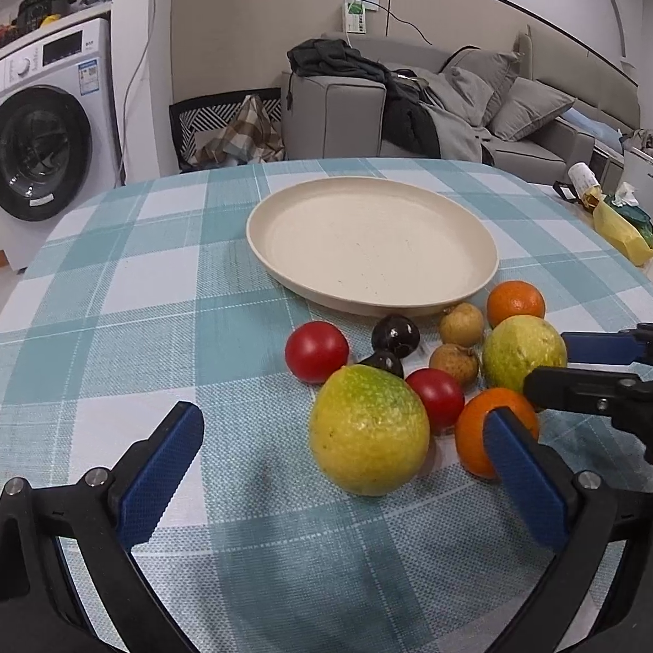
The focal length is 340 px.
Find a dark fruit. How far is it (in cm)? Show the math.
Location: (395, 334)
Opposite edges: (374, 328), (418, 343)
Size in pixels = √((418 − 374)² + (343 − 328)²) = 46 px
Physical size ≈ 2.6 cm
Distance from the camera = focal length × physical size / size in pixels = 340 × 2.6 / 46 = 19.2 cm
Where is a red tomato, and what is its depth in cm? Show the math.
Location: (316, 351)
Opposite edges: (291, 371), (340, 330)
Size in pixels = √((340 − 291)² + (371 − 330)²) = 64 px
Physical size ≈ 3.2 cm
Distance from the camera = focal length × physical size / size in pixels = 340 × 3.2 / 64 = 17.0 cm
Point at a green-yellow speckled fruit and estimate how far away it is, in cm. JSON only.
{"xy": [367, 426], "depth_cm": 11.0}
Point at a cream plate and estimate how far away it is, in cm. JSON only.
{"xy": [355, 244], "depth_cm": 27.3}
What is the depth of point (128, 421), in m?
0.145
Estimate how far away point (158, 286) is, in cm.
22.6
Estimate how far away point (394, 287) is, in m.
0.236
